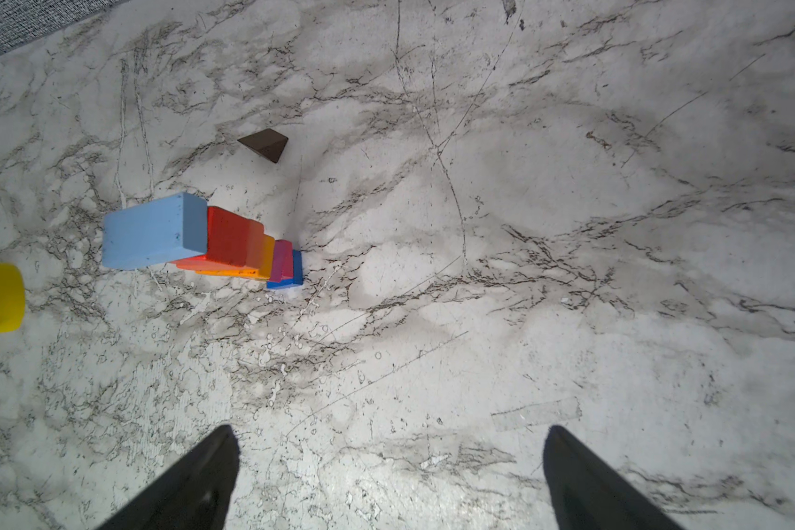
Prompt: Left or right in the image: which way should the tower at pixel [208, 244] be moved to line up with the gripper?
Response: Right

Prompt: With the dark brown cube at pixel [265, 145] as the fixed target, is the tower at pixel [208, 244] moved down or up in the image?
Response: Up

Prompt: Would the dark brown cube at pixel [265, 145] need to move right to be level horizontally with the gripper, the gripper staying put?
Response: Yes

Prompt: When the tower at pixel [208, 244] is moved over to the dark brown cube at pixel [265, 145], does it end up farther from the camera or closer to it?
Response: Farther

